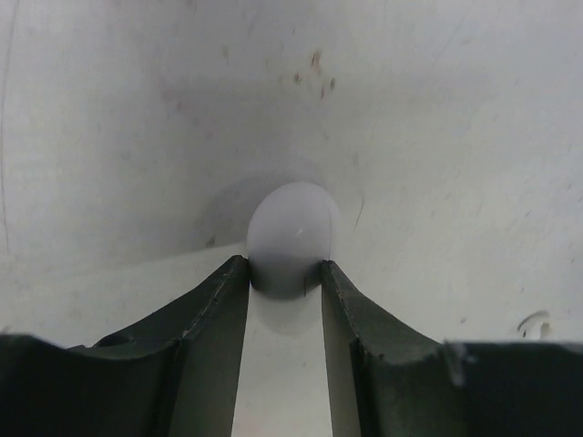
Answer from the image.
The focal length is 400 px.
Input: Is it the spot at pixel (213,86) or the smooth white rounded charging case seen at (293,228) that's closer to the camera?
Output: The spot at pixel (213,86)
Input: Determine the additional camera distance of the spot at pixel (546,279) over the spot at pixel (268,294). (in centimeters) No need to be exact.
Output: ~8 centimetres
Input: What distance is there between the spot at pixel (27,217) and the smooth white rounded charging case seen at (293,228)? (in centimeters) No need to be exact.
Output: ~9 centimetres
